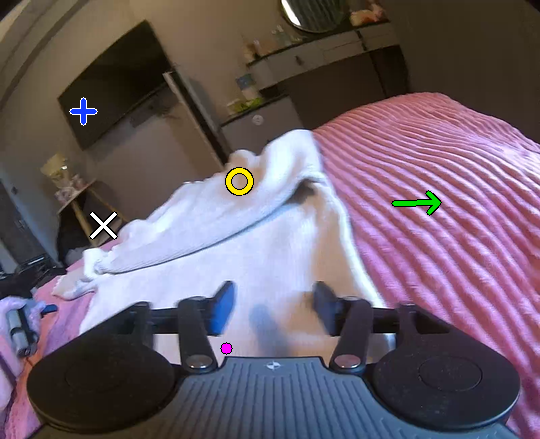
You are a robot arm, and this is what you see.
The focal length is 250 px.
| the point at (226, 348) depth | 16 centimetres |
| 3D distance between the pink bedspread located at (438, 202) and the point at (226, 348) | 19 centimetres |
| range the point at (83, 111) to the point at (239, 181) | 184 centimetres |
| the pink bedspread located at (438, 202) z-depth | 16 centimetres |
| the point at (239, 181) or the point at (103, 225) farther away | the point at (103, 225) |
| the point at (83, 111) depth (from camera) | 132 centimetres |
